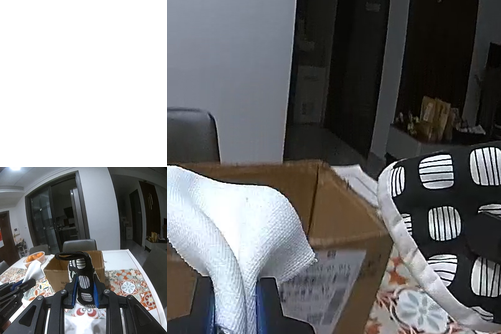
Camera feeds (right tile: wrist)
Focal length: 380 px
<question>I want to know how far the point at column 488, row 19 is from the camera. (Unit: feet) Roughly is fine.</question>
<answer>9 feet or so.</answer>
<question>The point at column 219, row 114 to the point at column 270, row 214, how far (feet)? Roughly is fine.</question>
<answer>About 5 feet.</answer>
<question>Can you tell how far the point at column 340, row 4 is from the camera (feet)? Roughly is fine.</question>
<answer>The camera is 11 feet from the point at column 340, row 4.</answer>
